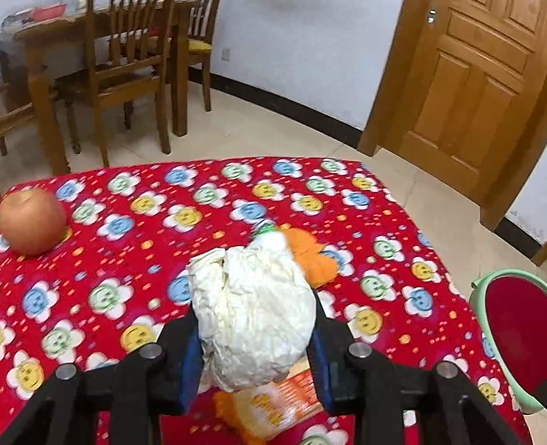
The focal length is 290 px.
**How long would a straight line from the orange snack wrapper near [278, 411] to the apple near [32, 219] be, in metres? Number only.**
0.266

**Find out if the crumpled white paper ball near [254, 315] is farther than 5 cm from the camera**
yep

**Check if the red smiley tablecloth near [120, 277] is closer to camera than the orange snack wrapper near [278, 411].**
nope

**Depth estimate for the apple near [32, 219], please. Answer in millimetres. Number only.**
208

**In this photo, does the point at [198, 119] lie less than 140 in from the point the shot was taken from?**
yep

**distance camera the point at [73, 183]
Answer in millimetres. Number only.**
310

